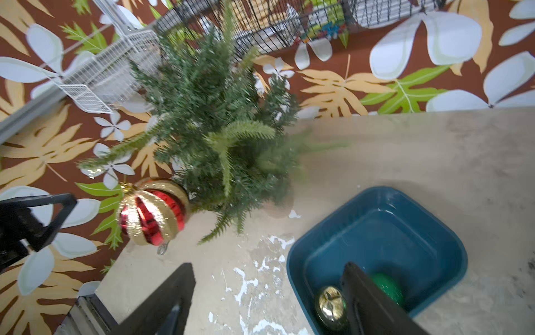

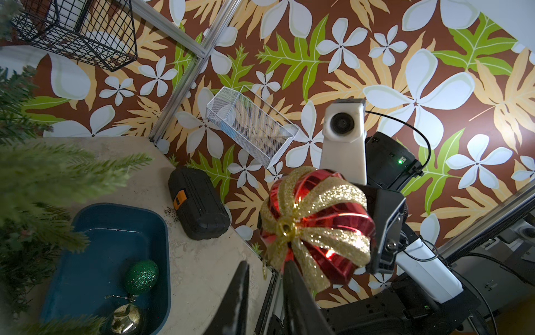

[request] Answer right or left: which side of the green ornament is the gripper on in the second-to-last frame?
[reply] Left.
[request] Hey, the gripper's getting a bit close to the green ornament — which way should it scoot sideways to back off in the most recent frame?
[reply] Right.
